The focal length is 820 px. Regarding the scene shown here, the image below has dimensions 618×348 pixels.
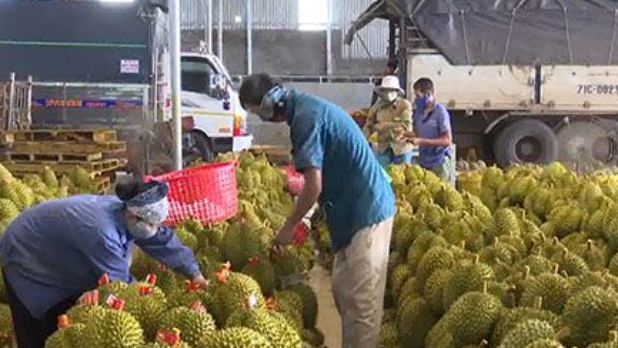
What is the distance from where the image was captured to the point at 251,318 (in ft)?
8.25

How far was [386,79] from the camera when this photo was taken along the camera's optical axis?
8078 millimetres

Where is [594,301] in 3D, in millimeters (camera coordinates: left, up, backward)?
(-908, -406, -2605)

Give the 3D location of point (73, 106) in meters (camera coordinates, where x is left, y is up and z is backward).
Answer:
(3.36, 0.97, -11.62)

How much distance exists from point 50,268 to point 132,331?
46.8 inches

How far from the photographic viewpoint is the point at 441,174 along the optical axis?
25.0 ft

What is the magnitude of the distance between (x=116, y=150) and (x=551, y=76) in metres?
6.84

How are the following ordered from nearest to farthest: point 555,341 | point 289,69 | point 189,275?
point 555,341 → point 189,275 → point 289,69

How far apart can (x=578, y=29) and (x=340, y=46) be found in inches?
476

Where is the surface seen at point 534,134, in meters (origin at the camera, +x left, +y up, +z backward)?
(-3.61, 0.63, -13.06)

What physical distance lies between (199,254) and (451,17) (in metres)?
9.09

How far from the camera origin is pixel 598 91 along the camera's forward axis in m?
12.8

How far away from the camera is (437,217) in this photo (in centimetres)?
492

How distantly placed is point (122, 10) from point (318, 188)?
30.0 ft

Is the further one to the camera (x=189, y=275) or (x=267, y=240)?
(x=267, y=240)

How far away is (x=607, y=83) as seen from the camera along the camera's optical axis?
1275 cm

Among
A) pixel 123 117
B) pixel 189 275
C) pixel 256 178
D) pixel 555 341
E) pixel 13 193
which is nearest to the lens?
pixel 555 341

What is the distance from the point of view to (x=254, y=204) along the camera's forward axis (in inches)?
234

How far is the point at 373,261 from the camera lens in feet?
13.5

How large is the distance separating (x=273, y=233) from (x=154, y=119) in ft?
23.4

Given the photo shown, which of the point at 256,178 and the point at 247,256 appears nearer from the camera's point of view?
the point at 247,256

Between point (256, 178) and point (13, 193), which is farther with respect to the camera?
point (256, 178)

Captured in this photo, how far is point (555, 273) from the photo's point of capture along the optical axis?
3.34 metres
